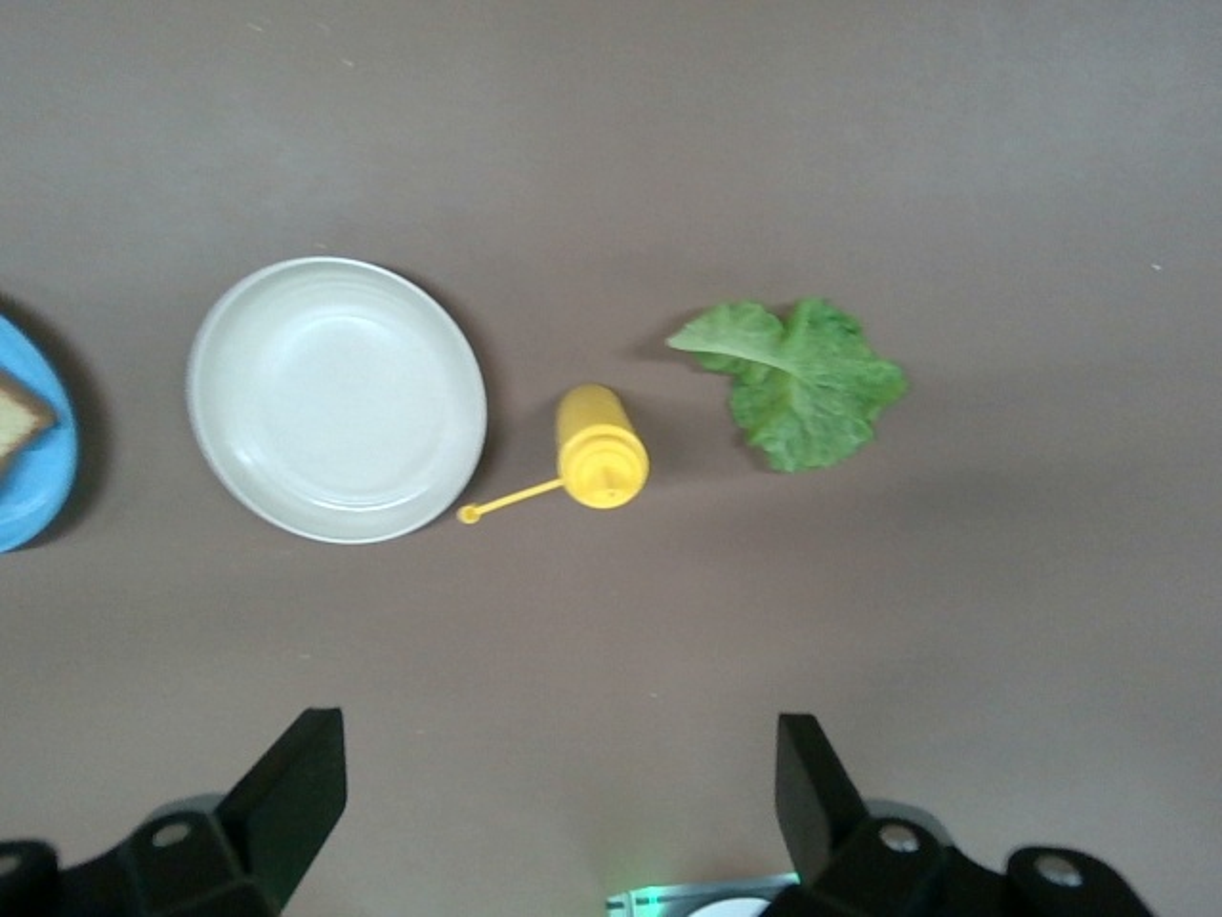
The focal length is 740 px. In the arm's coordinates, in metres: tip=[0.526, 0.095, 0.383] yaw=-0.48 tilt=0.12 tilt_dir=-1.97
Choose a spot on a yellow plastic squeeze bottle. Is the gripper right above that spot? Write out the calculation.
Yellow plastic squeeze bottle: at (600, 449)
Spot straight below the gripper: (586, 471)
Error right in the picture ≈ 0.008 m
Error up in the picture ≈ 0.011 m
Picture right, in the arm's axes = (cos(yaw), sin(yaw)) = (cos(-0.48), sin(-0.48)) = (0.887, -0.462)
Picture up, in the arm's axes = (-sin(yaw), cos(yaw)) = (0.462, 0.887)
Move = error right · picture right + error up · picture up = 0.008 · (0.887, -0.462) + 0.011 · (0.462, 0.887) = (0.012, 0.006) m
Goal = tip + move = (0.526, 0.095) + (0.012, 0.006) = (0.538, 0.101) m
Distance to move = √(0.012² + 0.006²) = 0.013 m
Lined up (within 0.02 m)? 0.013 < 0.02, so yes
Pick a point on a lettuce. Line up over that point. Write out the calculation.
Lettuce: at (812, 390)
Spot straight below the gripper: (586, 471)
Error right in the picture ≈ 0.155 m
Error up in the picture ≈ 0.022 m
Picture right, in the arm's axes = (cos(yaw), sin(yaw)) = (cos(-0.48), sin(-0.48)) = (0.887, -0.462)
Picture up, in the arm's axes = (-sin(yaw), cos(yaw)) = (0.462, 0.887)
Move = error right · picture right + error up · picture up = 0.155 · (0.887, -0.462) + 0.022 · (0.462, 0.887) = (0.148, -0.052) m
Goal = tip + move = (0.526, 0.095) + (0.148, -0.052) = (0.674, 0.043) m
Distance to move = √(0.148² + (-0.052)²) = 0.157 m
Lined up to begin with (within 0.02 m)? 0.157 ≥ 0.02, so no
